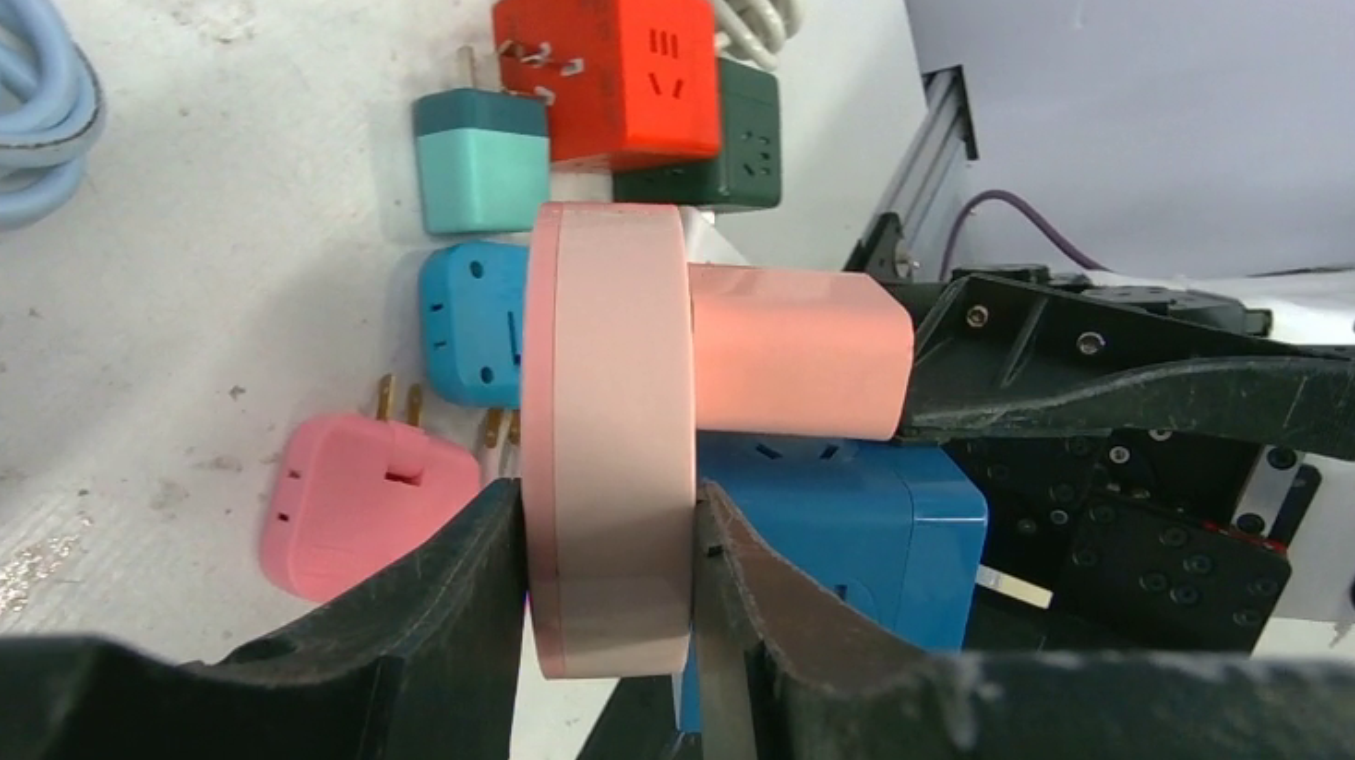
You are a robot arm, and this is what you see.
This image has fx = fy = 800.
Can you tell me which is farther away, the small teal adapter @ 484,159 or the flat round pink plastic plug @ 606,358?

The small teal adapter

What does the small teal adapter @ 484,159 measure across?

4.5 cm

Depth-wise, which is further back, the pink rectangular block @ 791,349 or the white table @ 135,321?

The white table

